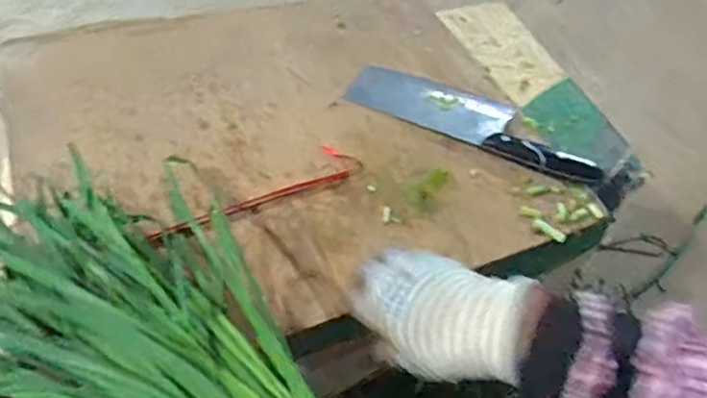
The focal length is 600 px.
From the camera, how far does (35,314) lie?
40.4 centimetres

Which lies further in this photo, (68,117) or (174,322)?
(68,117)

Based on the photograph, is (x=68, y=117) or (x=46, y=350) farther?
(x=68, y=117)

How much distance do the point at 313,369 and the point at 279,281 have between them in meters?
0.137

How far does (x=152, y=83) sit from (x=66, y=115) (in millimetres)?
95

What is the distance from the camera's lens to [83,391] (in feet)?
1.272

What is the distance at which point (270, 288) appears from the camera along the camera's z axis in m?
0.507

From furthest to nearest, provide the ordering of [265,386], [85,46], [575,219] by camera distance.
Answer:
[85,46], [575,219], [265,386]

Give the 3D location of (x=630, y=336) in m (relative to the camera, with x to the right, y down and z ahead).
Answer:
(0.155, 0.077, 0.334)

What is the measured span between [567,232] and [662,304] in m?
0.612

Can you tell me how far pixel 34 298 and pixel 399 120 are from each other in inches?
15.25

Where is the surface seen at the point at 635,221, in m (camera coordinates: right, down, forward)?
(0.512, 0.041, 1.086)

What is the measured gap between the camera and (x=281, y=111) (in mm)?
642

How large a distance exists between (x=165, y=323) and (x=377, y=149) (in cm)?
29.4

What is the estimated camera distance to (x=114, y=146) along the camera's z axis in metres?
0.599

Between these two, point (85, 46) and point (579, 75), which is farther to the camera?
point (579, 75)

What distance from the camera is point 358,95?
2.188 ft

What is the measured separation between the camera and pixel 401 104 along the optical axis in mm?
658

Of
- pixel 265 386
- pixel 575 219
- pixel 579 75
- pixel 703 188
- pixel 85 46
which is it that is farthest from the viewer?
pixel 579 75

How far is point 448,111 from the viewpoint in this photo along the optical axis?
65.2 centimetres

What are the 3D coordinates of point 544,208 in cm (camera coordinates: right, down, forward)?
(18.4, 0.9, 57.7)

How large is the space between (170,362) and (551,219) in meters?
0.375

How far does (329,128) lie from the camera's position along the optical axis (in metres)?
0.634
